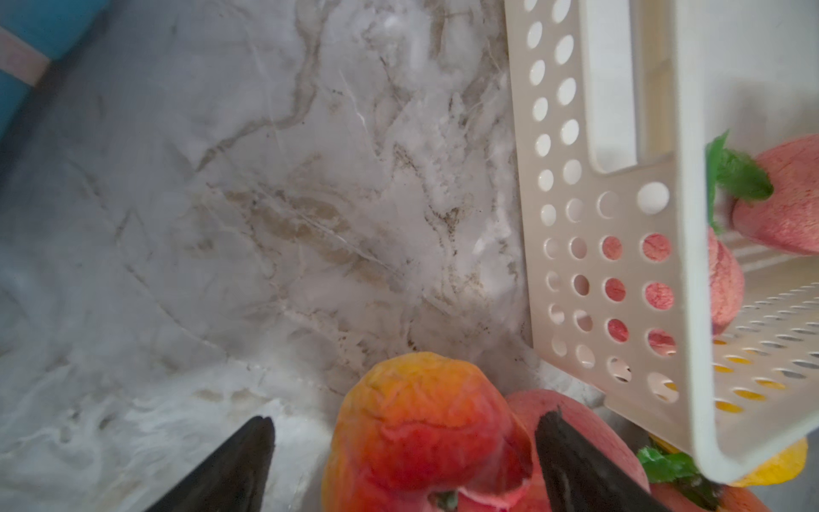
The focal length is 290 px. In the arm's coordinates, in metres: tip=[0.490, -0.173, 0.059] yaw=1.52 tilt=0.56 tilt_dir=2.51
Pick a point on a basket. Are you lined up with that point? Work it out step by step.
Basket: at (598, 266)
Spot straight below the gripper: (405, 429)
Gap right in the image ≈ 0.076 m
Gap up in the image ≈ 0.050 m
Image right, in the arm's axes = (cos(yaw), sin(yaw)) = (cos(1.52), sin(1.52)) = (0.051, 0.999)
Image up, in the arm's axes = (-sin(yaw), cos(yaw)) = (-0.999, 0.051)
Move = gap right × image right + gap up × image up = 0.076 × (0.051, 0.999) + 0.050 × (-0.999, 0.051) = (-0.046, 0.078) m
Target = tip + move = (0.490, -0.173) + (-0.046, 0.078) = (0.444, -0.095) m
Length of the move = √((-0.046)² + 0.078²) = 0.091 m
Lined up (within 0.02 m)? 0.091 ≥ 0.02, so no
